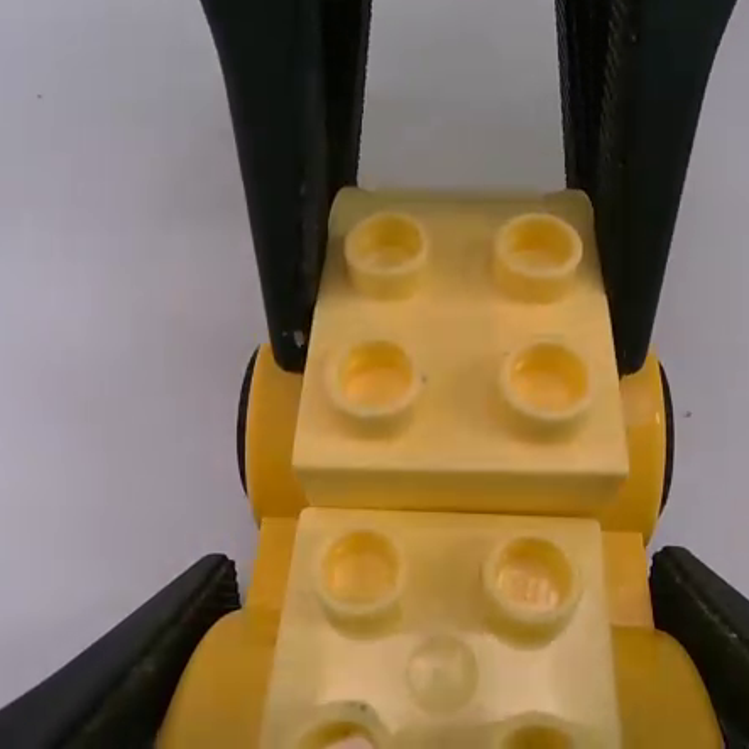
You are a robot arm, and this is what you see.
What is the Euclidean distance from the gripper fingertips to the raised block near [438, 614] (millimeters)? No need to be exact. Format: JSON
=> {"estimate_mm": 34}
